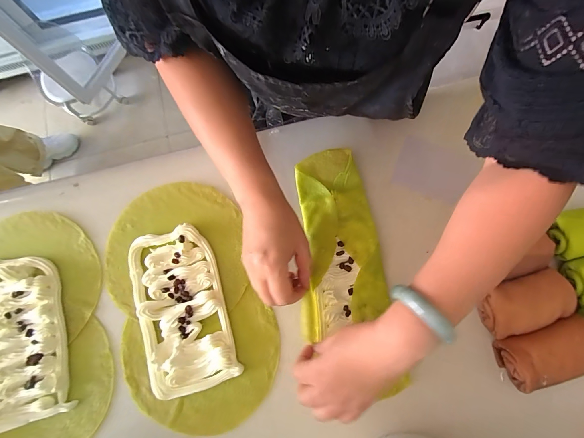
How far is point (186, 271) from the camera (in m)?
0.384
